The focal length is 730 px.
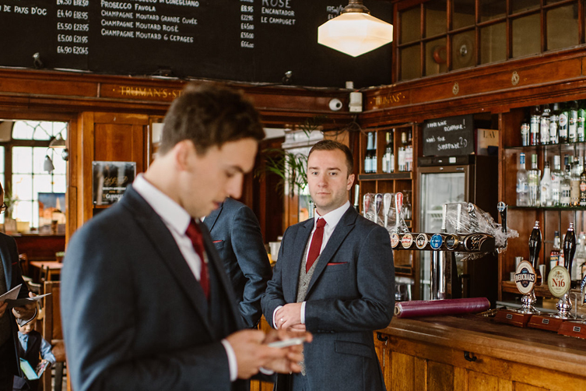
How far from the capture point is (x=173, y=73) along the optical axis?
600cm

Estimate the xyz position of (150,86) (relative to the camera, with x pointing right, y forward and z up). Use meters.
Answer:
(-1.19, 6.34, 0.92)

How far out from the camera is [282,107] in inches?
262

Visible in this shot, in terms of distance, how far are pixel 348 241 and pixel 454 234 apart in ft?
2.79

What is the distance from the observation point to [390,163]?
6.89 m

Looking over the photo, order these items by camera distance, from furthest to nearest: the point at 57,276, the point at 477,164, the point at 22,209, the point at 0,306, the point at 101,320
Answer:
the point at 22,209 > the point at 57,276 > the point at 477,164 > the point at 0,306 > the point at 101,320

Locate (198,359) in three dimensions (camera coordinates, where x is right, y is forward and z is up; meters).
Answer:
(-0.19, 1.53, -0.34)

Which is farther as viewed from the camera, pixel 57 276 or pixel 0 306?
pixel 57 276

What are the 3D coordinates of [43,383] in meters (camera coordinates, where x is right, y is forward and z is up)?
(-1.95, 5.93, -1.48)

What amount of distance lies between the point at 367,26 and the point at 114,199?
3.13m

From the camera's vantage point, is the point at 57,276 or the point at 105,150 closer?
the point at 105,150

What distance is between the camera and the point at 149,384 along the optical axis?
1.48 metres

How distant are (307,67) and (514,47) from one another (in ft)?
5.80

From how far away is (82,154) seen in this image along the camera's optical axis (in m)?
6.40

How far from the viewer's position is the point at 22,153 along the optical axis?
577 inches

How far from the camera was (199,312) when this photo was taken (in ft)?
5.28

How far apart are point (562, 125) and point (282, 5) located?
255 cm

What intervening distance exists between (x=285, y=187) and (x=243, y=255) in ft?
22.6

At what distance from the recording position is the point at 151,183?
163 centimetres

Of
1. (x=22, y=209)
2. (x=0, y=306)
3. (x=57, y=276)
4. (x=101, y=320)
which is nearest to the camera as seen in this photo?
(x=101, y=320)

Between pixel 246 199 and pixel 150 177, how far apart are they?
10.1 metres

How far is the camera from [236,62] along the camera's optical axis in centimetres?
618
